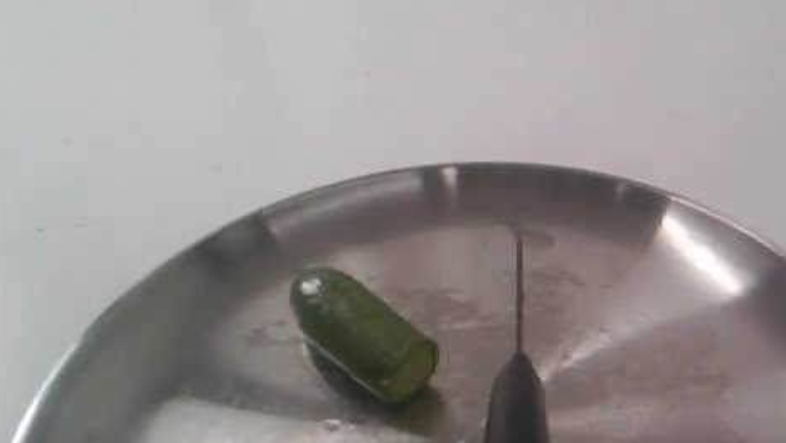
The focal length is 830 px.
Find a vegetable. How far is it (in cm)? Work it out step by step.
Pixel: (364, 330)
Endpoints: (292, 283), (426, 388)
Span in the image = √((426 - 292)² + (388 - 283)²) = 170 px
Physical span ≈ 5.6 cm
Distance = focal length · physical span / span in the image = 830 · 5.6 / 170 = 27.3 cm
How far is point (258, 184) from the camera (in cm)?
36.1
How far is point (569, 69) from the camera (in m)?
0.433
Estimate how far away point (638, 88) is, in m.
0.416
